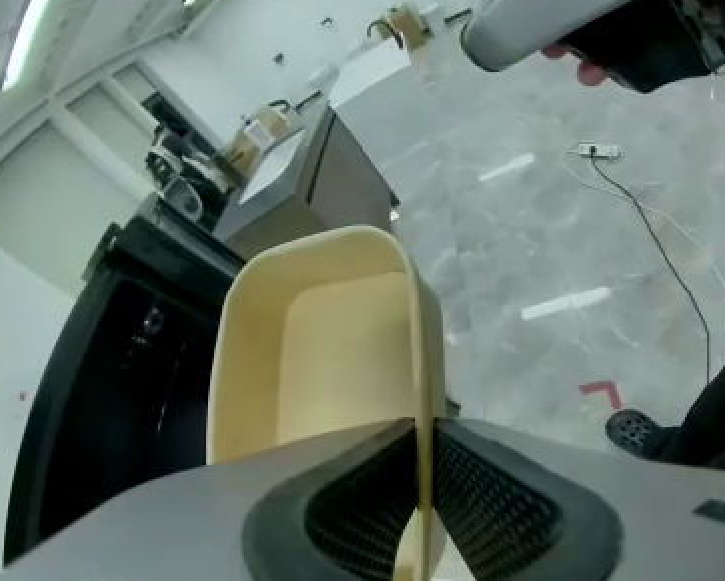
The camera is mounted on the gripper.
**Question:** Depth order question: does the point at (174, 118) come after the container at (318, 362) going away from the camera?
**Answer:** yes

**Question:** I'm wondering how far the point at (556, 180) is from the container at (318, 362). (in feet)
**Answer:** 5.0

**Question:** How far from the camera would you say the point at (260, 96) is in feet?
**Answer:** 16.6

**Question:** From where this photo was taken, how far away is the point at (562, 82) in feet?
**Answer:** 5.1

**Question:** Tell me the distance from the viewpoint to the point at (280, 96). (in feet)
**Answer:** 16.6

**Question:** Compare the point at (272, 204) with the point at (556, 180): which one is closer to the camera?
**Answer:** point at (272, 204)

